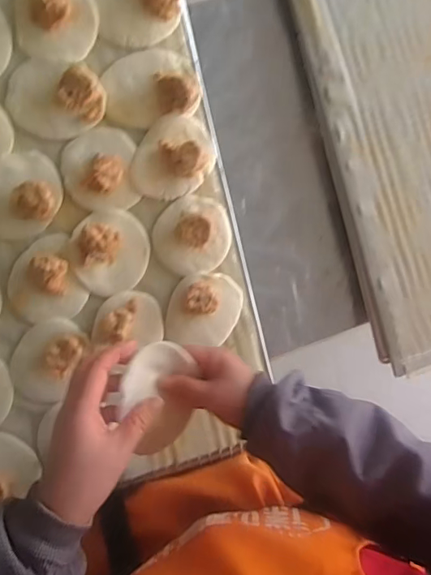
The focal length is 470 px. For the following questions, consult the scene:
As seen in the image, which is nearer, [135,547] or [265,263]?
[135,547]

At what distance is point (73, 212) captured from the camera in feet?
1.809

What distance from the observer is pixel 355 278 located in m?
0.681

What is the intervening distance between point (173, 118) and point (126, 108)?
0.059 metres

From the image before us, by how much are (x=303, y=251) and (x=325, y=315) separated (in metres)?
0.098

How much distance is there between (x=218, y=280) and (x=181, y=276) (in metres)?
0.046

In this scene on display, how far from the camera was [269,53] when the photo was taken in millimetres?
635

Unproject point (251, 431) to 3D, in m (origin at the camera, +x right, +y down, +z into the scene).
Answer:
(0.032, 0.128, 0.414)

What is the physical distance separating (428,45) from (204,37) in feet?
1.026

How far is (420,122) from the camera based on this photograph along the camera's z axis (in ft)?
2.129

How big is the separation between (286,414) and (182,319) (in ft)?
0.679

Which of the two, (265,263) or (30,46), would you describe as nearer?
(30,46)

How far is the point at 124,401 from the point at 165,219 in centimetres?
23.5

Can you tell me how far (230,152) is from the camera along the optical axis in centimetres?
64.6

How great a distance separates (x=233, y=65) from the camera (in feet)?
2.074

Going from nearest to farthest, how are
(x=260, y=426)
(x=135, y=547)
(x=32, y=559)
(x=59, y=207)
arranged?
(x=32, y=559) < (x=260, y=426) < (x=135, y=547) < (x=59, y=207)

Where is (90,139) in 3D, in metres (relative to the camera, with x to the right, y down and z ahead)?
(-0.141, -0.168, 0.531)

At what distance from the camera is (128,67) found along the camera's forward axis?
548mm

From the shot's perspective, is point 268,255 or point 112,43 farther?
point 268,255

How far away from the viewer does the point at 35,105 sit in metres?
0.536

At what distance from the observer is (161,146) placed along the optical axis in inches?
21.56

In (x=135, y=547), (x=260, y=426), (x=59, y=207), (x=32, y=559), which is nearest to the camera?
(x=32, y=559)

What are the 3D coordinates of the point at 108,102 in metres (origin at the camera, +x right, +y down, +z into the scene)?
(-0.125, -0.216, 0.545)
